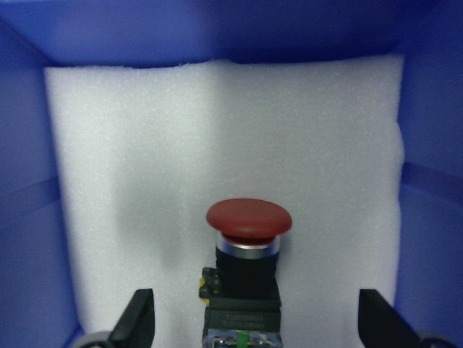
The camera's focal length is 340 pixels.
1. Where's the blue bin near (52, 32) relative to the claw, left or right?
Left, I think.
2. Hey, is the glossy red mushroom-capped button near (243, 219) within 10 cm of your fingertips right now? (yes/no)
Yes
